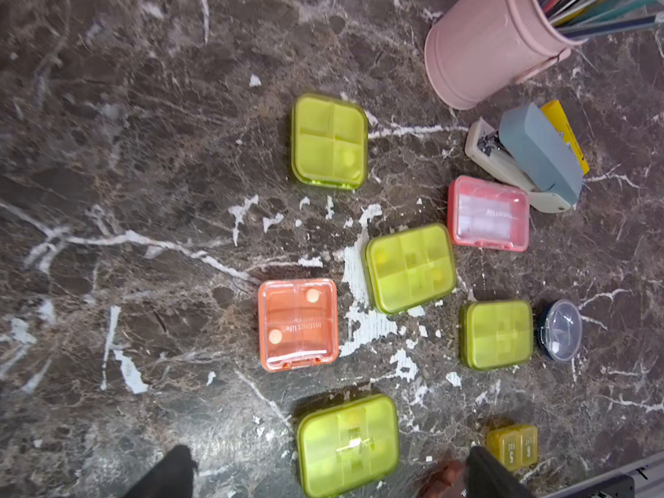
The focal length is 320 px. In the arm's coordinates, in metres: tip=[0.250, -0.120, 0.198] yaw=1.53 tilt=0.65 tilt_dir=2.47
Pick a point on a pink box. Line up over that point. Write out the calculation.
Pink box: pixel (490, 207)
Where the gripper would land: (235, 355)
Gap right in the image ≈ 0.264 m
Gap up in the image ≈ 0.133 m
Image right, in the arm's axes = (cos(yaw), sin(yaw)) = (cos(1.53), sin(1.53)) = (0.041, 0.999)
Image up, in the arm's axes = (-sin(yaw), cos(yaw)) = (-0.999, 0.041)
Move = gap right × image right + gap up × image up = 0.264 × (0.041, 0.999) + 0.133 × (-0.999, 0.041) = (-0.122, 0.269) m
Target = tip + move = (0.250, -0.120) + (-0.122, 0.269) = (0.128, 0.149) m
Distance to move = √((-0.122)² + 0.269²) = 0.295 m
Lined up before moving (within 0.02 m)? 0.295 ≥ 0.02, so no
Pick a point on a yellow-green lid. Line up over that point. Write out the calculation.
Yellow-green lid: pixel (349, 435)
Where the gripper would land: (235, 355)
Gap right in the image ≈ 0.095 m
Gap up in the image ≈ -0.069 m
Image right, in the arm's axes = (cos(yaw), sin(yaw)) = (cos(1.53), sin(1.53)) = (0.041, 0.999)
Image up, in the arm's axes = (-sin(yaw), cos(yaw)) = (-0.999, 0.041)
Move = gap right × image right + gap up × image up = 0.095 × (0.041, 0.999) + (-0.069) × (-0.999, 0.041) = (0.073, 0.092) m
Target = tip + move = (0.250, -0.120) + (0.073, 0.092) = (0.323, -0.028) m
Distance to move = √(0.073² + 0.092²) = 0.117 m
Lined up before moving (within 0.02 m)? 0.117 ≥ 0.02, so no
